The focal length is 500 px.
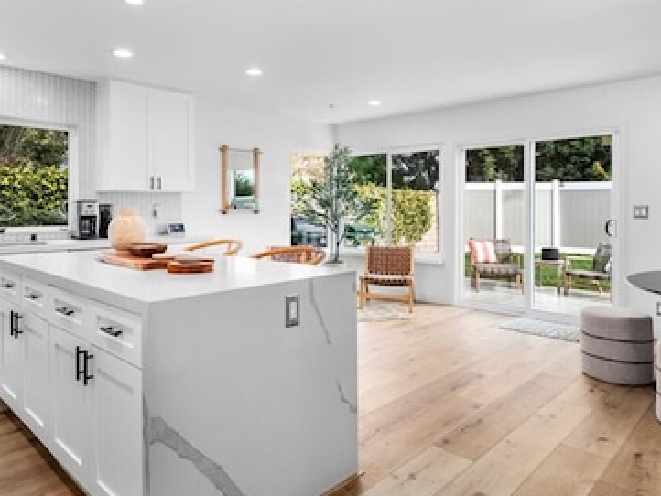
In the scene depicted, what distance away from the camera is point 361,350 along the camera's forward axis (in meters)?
4.45

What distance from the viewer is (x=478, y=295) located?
252 inches

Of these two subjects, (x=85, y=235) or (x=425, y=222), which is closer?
(x=85, y=235)

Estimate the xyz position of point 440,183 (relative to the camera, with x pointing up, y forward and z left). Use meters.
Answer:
(0.85, 6.50, -1.41)

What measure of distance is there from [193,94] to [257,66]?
1308mm

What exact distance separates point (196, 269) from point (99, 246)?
2.72 metres

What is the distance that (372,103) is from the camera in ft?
19.5

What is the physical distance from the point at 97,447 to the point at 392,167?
576 cm

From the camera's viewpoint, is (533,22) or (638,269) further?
(638,269)

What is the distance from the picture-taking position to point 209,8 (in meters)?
3.04

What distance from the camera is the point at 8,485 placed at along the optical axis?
7.57 ft

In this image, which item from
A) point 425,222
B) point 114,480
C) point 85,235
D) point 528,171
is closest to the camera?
point 114,480

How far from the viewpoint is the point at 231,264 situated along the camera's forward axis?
8.33 ft

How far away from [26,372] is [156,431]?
135 cm

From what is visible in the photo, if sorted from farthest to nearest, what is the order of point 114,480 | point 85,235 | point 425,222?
point 425,222 → point 85,235 → point 114,480

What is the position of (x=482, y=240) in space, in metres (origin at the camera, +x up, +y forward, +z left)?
(0.12, 6.32, -1.87)

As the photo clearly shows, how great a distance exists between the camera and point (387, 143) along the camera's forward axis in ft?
23.0

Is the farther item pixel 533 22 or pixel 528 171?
pixel 528 171

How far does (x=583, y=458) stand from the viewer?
2.63m

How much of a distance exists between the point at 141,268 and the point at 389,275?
4345 millimetres

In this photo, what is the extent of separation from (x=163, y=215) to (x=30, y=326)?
3181mm

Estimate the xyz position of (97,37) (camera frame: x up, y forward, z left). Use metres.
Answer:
(1.56, 3.55, 1.72)

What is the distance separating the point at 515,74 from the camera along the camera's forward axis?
461 cm
